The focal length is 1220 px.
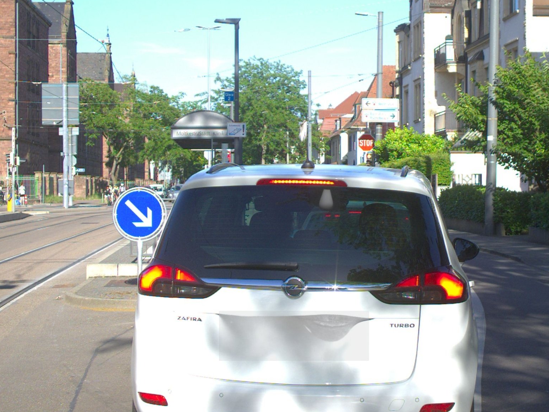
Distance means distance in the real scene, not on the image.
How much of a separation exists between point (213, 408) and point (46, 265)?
1714cm

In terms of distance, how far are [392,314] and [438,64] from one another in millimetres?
61990

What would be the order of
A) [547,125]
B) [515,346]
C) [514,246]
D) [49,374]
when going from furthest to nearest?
[547,125] → [514,246] → [515,346] → [49,374]

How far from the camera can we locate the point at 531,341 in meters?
12.3

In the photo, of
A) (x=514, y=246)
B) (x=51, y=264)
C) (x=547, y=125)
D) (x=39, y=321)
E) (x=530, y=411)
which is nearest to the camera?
(x=530, y=411)

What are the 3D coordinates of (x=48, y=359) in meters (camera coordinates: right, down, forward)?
(-1.96, 1.33, 10.61)

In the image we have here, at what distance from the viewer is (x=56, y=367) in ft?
33.3

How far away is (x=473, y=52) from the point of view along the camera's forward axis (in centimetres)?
6577

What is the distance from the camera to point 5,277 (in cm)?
1968

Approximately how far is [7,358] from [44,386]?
1614 millimetres

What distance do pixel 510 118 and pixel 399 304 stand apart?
31616 mm

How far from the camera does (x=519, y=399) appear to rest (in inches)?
355

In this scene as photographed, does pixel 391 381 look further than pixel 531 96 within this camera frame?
No

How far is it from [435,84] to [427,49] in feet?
12.5

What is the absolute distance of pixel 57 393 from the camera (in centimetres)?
890

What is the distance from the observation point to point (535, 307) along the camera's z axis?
15.6 m

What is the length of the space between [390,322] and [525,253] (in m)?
21.2

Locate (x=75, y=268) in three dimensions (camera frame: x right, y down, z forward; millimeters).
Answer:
(-3633, 1131, 22201)

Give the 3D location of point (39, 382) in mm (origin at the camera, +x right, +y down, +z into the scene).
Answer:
(-1817, 1355, 9431)

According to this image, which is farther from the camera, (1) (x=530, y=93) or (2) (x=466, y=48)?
(2) (x=466, y=48)

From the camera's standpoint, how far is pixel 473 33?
6580 centimetres

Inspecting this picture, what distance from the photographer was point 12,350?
37.2 ft

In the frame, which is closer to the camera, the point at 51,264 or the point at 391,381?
the point at 391,381
